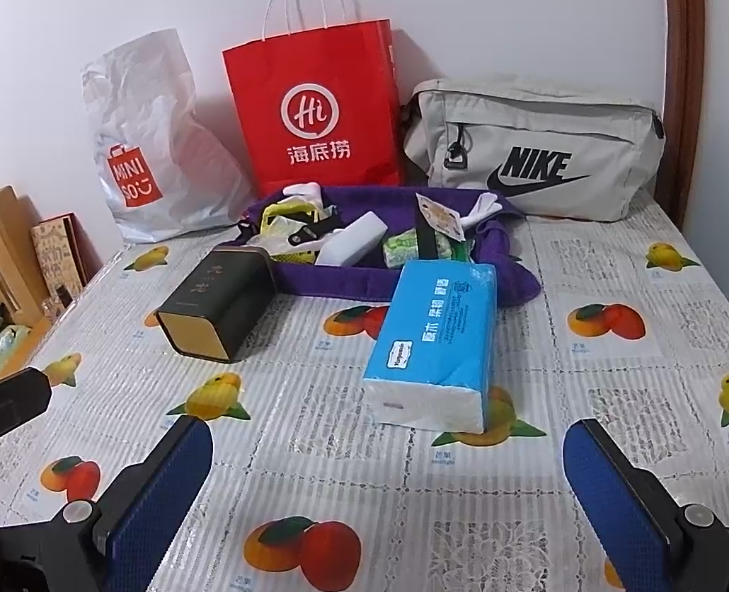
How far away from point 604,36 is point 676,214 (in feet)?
1.159

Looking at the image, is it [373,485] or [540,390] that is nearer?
[373,485]

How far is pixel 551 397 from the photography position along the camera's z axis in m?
0.333

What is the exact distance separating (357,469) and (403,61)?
1.980 ft

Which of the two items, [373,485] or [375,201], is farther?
[375,201]

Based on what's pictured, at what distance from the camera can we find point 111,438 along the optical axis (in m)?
0.357

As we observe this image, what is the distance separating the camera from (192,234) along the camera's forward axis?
2.212ft

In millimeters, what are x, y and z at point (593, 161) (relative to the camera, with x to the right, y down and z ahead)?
(300, -179, 499)

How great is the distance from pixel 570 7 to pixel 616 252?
0.413 meters

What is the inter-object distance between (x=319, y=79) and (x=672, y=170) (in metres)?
0.628

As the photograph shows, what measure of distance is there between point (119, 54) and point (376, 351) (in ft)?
1.711

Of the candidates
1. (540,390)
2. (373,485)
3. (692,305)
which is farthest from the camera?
(692,305)

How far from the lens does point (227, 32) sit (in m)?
0.617

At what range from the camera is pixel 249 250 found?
18.65 inches

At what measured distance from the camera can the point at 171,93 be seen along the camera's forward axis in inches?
20.61

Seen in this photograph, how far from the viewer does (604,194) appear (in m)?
0.516

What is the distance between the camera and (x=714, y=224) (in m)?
0.552

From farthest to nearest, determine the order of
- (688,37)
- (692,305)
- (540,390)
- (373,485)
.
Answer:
(688,37) > (692,305) > (540,390) > (373,485)

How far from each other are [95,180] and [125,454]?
0.725 metres

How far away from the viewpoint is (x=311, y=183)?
2.068ft

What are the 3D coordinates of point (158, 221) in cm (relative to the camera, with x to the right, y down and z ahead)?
(-32.9, -11.9, 63.2)

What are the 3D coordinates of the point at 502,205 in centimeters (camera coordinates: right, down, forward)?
(17.7, -11.7, 53.4)

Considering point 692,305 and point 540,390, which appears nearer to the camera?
point 540,390
